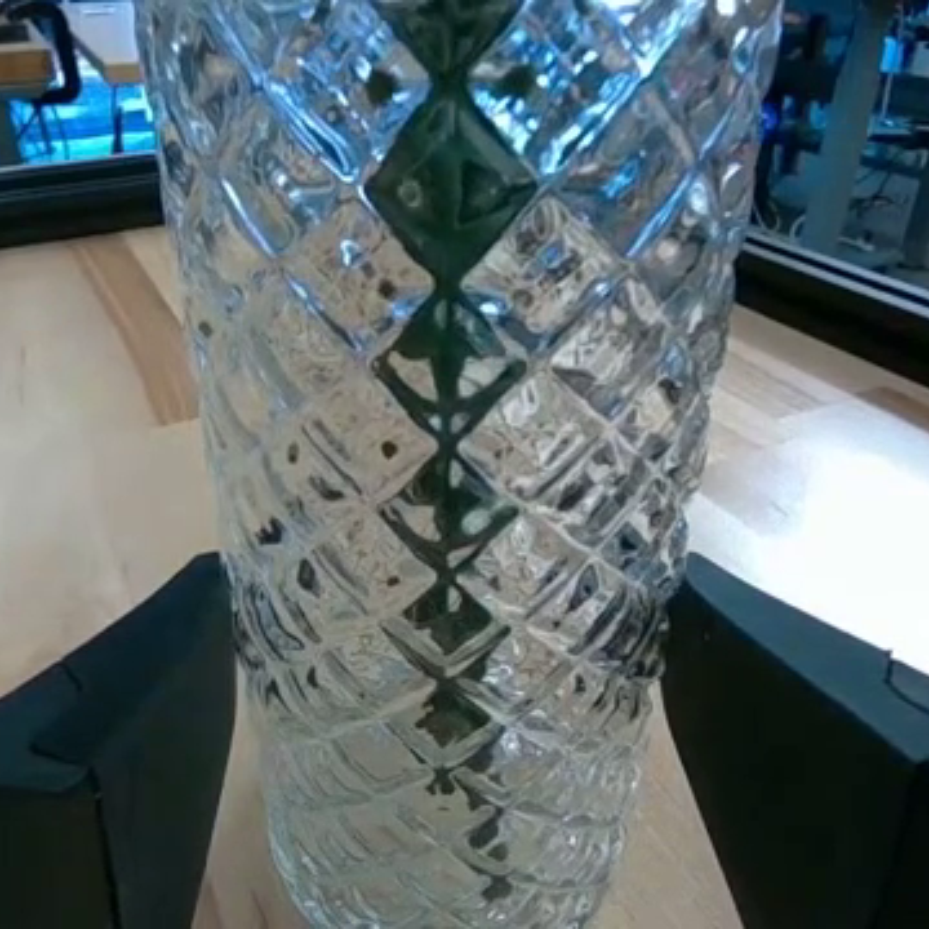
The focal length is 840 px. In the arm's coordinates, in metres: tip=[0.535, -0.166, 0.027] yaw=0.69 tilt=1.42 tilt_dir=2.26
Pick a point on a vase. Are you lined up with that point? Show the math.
Vase: at (458, 166)
Where the gripper would land if lowered straight down: (460, 813)
Offset right in the picture ~ -0.004 m
Offset up in the picture ~ -0.022 m (measured in the arm's xy plane; from this camera angle, the point appears above the landing spot)
Picture right, in the arm's axes = (cos(yaw), sin(yaw)) = (cos(0.69), sin(0.69)) = (0.771, 0.637)
Picture up, in the arm's axes = (-sin(yaw), cos(yaw)) = (-0.637, 0.771)
Move = offset right * picture right + offset up * picture up = -0.004 * (0.771, 0.637) + (-0.022) * (-0.637, 0.771) = (0.011, -0.020) m
Goal = tip + move = (0.535, -0.166) + (0.011, -0.020) = (0.546, -0.186) m
Length of the move = sqrt(0.011**2 + (-0.020)**2) = 0.023 m
Lined up (within 0.02 m)? 0.023 >= 0.02, so no
